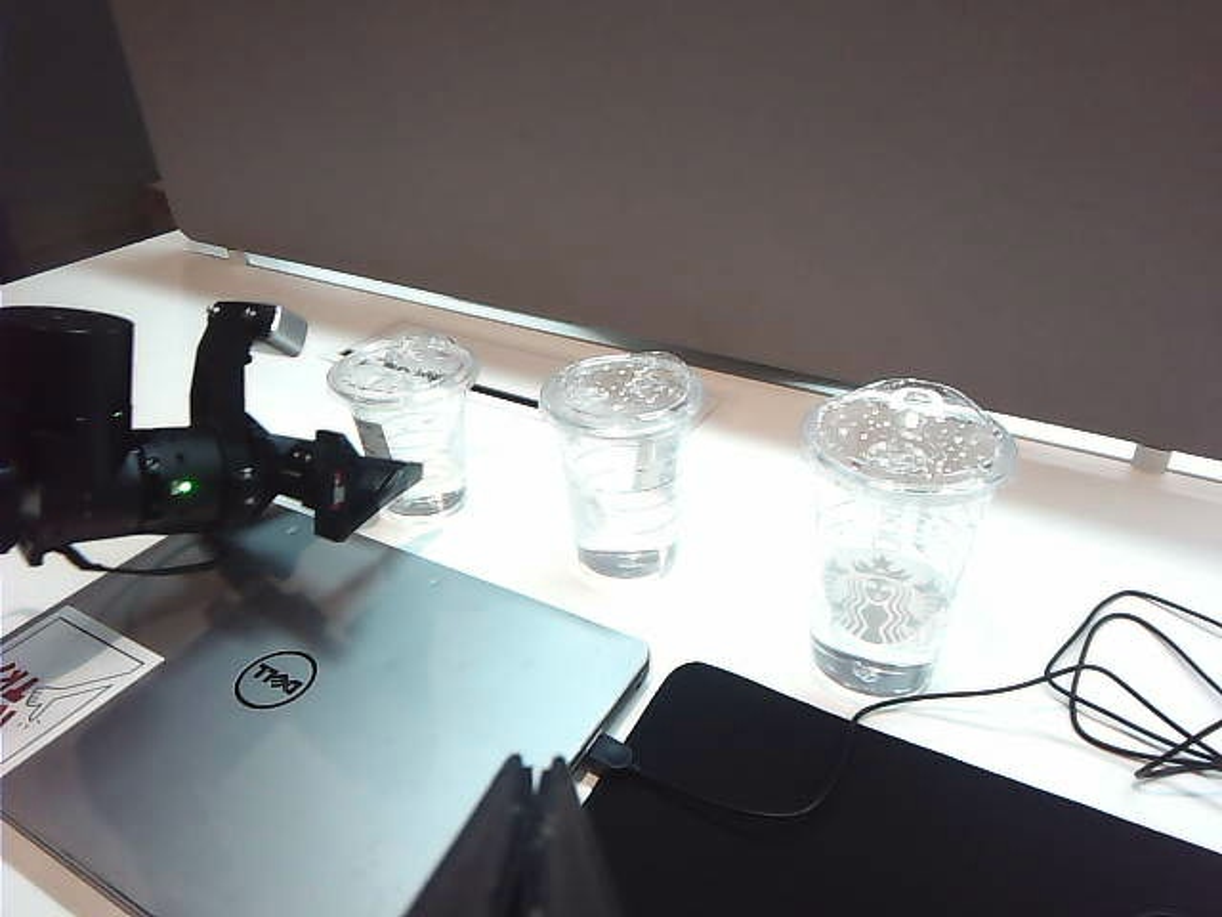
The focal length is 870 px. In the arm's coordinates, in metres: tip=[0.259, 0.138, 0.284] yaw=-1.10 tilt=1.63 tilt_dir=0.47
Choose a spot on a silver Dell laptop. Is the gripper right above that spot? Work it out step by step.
Silver Dell laptop: pixel (337, 702)
Spot straight below the gripper: below the picture
Offset right in the picture ~ -0.139 m
Offset up in the picture ~ 0.260 m
Picture right, in the arm's axes = (cos(yaw), sin(yaw)) = (cos(-1.10), sin(-1.10)) = (0.454, -0.891)
Picture up, in the arm's axes = (-sin(yaw), cos(yaw)) = (0.891, 0.454)
Move = offset right * picture right + offset up * picture up = -0.139 * (0.454, -0.891) + 0.260 * (0.891, 0.454) = (0.169, 0.242) m
New position = tip + move = (0.259, 0.138) + (0.169, 0.242) = (0.428, 0.380) m
Distance to move = sqrt(0.169**2 + 0.242**2) = 0.295 m
Lined up (within 0.02 m)? 0.295 >= 0.02, so no
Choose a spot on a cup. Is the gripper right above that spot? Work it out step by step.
Cup: pixel (909, 459)
Spot straight below the gripper: below the picture
Offset right in the picture ~ 0.134 m
Offset up in the picture ~ 0.281 m
Picture right, in the arm's axes = (cos(yaw), sin(yaw)) = (cos(-1.10), sin(-1.10)) = (0.454, -0.891)
Picture up, in the arm's axes = (-sin(yaw), cos(yaw)) = (0.891, 0.454)
Move = offset right * picture right + offset up * picture up = 0.134 * (0.454, -0.891) + 0.281 * (0.891, 0.454) = (0.311, 0.008) m
New position = tip + move = (0.259, 0.138) + (0.311, 0.008) = (0.570, 0.146) m
Distance to move = sqrt(0.311**2 + 0.008**2) = 0.311 m
Lined up (within 0.02 m)? 0.311 >= 0.02, so no
